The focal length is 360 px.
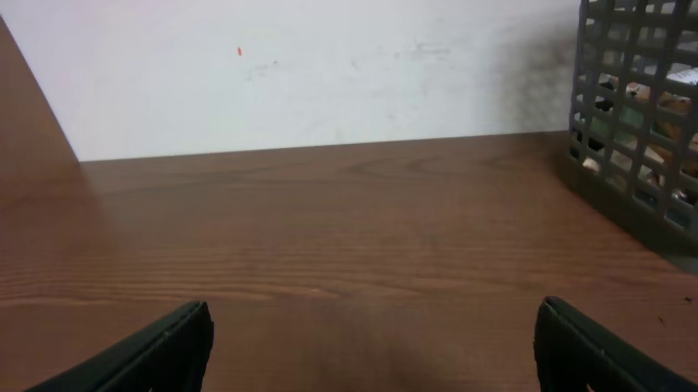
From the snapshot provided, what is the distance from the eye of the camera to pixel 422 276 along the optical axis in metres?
0.335

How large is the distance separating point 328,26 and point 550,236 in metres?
0.414

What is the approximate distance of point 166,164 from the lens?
0.610 m

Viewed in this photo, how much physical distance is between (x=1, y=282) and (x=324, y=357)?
14.66 inches

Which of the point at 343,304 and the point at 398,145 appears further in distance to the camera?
the point at 398,145

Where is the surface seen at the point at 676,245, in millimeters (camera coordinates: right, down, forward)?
(289, 44, 312)

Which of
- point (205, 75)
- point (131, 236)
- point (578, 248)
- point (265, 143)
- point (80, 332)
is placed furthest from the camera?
point (265, 143)

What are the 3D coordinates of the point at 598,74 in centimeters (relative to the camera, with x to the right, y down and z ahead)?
(25.4, -12.5, 36.0)

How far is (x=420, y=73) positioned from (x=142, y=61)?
1.456 ft

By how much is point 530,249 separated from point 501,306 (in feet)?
0.285

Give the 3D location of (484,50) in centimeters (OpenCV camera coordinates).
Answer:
(20.4, -22.3, 53.9)

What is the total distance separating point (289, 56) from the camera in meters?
0.550

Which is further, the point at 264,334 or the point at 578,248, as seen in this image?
the point at 578,248

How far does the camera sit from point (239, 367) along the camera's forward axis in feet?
0.882

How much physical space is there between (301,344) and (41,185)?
0.578 m

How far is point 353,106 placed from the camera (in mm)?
587

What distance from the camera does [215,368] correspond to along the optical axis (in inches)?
10.60

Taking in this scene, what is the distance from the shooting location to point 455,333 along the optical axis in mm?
278

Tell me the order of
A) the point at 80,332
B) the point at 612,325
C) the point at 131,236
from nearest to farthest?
the point at 612,325 < the point at 80,332 < the point at 131,236

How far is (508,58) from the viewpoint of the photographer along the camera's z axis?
54.3 centimetres

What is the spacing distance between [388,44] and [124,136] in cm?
48.9

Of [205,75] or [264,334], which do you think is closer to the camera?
[264,334]

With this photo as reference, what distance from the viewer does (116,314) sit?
0.325 metres
